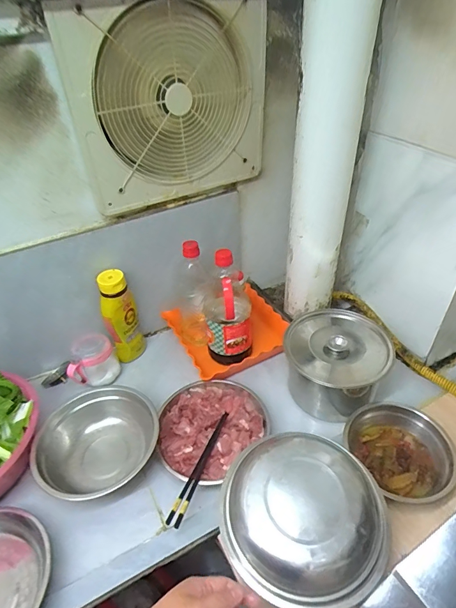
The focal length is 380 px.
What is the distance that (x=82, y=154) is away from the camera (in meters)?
0.672

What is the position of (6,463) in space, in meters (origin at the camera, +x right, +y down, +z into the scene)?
(-0.349, 0.250, 0.598)

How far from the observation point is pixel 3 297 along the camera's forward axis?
2.572 ft

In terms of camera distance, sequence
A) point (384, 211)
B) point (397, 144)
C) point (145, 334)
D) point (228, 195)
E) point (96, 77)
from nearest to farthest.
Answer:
point (96, 77) < point (397, 144) < point (384, 211) < point (228, 195) < point (145, 334)

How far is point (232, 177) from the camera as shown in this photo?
827mm

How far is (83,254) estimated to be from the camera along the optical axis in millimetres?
791

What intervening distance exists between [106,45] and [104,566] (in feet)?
2.616

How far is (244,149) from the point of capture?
80.1cm

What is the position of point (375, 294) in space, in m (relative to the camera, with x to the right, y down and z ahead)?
(0.334, -0.021, 0.864)

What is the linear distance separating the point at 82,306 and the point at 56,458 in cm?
35.1

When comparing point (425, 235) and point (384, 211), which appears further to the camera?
point (384, 211)

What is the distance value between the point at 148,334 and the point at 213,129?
0.505 meters

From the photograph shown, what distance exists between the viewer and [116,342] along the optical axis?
85.7cm

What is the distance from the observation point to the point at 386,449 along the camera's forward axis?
2.134 ft

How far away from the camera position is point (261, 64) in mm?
716

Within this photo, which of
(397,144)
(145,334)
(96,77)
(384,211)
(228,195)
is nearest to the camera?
(96,77)

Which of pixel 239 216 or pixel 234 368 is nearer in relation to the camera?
pixel 234 368

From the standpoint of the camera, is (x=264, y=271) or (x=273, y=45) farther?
(x=264, y=271)

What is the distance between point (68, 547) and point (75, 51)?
77.4 centimetres

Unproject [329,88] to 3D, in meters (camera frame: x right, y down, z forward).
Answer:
(0.165, -0.348, 0.615)

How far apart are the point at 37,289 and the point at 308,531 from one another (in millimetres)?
680

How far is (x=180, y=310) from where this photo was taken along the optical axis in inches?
36.30

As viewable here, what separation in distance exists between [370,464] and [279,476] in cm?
19.5
